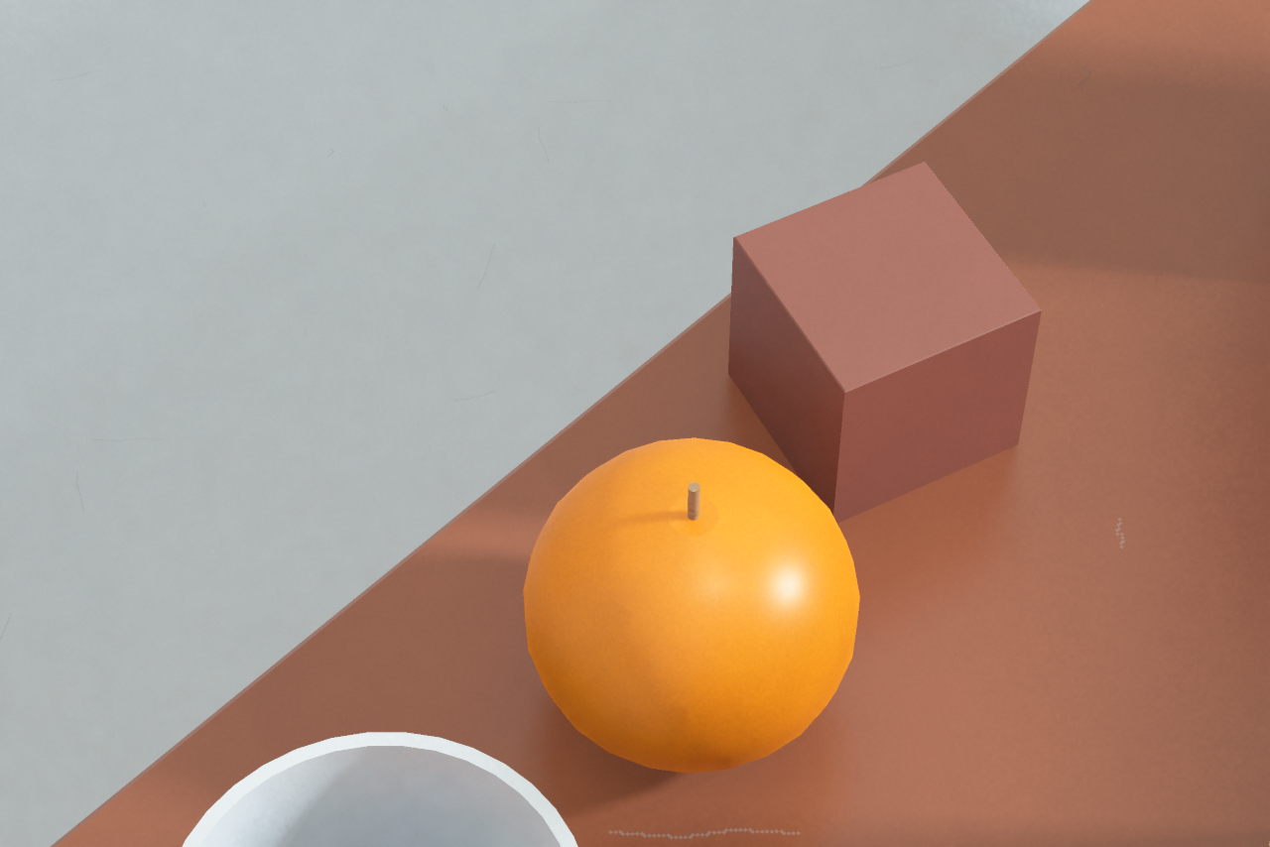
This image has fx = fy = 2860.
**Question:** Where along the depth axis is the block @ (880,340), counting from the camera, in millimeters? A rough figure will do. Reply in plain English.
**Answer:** Depth: 644 mm.

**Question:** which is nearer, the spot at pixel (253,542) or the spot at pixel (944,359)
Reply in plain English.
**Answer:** The spot at pixel (944,359), it seems.

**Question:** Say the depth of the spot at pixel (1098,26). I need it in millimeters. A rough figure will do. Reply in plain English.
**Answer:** 777 mm.

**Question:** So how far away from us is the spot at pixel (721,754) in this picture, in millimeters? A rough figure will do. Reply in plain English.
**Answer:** The depth is 603 mm.

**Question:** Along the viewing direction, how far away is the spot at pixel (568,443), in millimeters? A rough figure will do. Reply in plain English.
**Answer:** Maybe 691 mm.

